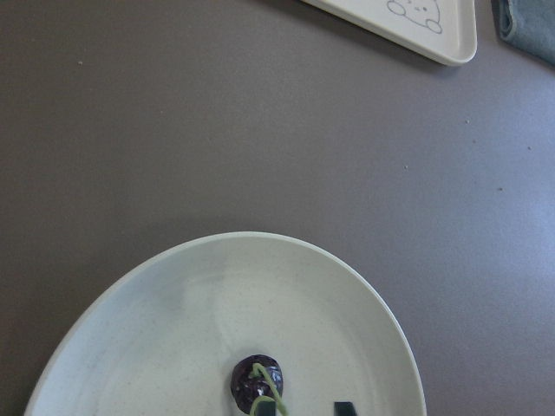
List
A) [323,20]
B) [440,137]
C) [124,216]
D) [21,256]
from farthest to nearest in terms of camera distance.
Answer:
[440,137] > [323,20] > [124,216] > [21,256]

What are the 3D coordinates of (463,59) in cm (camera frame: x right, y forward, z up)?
(16.1, 34.9, 13.1)

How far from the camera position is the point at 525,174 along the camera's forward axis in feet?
1.188

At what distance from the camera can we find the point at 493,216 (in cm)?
33.1

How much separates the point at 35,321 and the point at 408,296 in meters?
0.221

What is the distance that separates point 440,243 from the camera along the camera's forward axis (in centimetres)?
29.9

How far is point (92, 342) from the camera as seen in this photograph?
17.6 centimetres

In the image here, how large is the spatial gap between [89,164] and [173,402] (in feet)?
0.419

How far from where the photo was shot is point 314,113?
0.915 feet

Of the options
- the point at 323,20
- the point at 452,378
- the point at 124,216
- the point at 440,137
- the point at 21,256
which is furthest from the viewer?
the point at 440,137

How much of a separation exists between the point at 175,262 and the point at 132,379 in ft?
0.193

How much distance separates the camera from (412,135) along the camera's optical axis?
0.314 meters

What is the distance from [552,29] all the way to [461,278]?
317 millimetres

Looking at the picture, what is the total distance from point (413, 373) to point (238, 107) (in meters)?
0.191

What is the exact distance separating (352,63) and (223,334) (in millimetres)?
216

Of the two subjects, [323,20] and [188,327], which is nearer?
[188,327]

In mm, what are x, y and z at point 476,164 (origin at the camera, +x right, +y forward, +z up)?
(166, 337, 39)

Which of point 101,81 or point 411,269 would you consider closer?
point 101,81

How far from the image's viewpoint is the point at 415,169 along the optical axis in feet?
1.007

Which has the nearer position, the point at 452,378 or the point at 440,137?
the point at 452,378

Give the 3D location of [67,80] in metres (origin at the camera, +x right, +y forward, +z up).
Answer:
(-0.112, 0.215, 0.069)

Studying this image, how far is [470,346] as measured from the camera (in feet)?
0.948

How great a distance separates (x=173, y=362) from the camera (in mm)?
200
